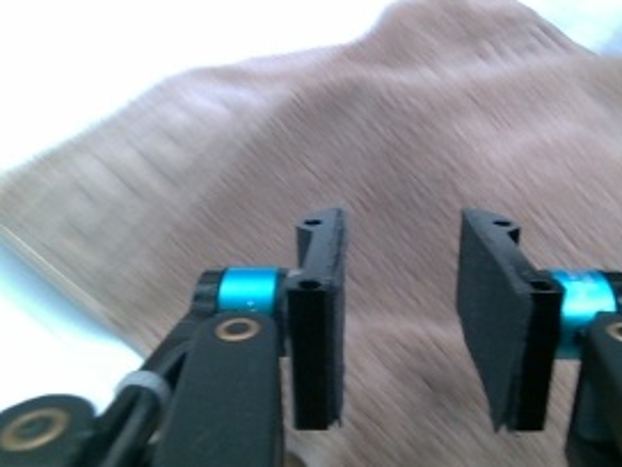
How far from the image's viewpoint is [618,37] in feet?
1.044

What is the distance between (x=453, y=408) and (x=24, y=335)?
0.159 m

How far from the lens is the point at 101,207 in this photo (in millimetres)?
219

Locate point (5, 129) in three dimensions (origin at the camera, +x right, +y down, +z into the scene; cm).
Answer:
(-14.1, -4.8, 24.2)

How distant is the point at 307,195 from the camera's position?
22.5 cm

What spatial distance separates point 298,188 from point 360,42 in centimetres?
11.7

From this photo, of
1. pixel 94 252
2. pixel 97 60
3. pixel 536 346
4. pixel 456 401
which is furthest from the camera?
pixel 97 60

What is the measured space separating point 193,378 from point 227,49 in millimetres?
254

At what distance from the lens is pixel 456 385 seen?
17.8 cm

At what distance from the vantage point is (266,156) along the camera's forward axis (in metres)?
0.231

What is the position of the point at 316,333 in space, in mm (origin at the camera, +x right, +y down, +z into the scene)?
(1, 16, 80)

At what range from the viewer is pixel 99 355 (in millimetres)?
188

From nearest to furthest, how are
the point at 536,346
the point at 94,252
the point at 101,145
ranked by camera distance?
the point at 536,346 < the point at 94,252 < the point at 101,145

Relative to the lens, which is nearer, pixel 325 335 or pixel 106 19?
pixel 325 335

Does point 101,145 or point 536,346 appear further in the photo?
point 101,145

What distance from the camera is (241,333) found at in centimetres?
7.4

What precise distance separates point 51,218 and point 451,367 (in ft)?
0.568

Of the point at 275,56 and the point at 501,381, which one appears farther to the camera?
the point at 275,56

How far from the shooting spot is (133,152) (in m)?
0.236

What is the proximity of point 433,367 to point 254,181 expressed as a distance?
110 mm

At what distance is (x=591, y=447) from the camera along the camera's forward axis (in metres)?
0.070

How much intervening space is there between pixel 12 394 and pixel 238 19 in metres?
0.226

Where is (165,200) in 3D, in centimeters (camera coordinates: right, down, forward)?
(-6.2, -1.5, 22.2)
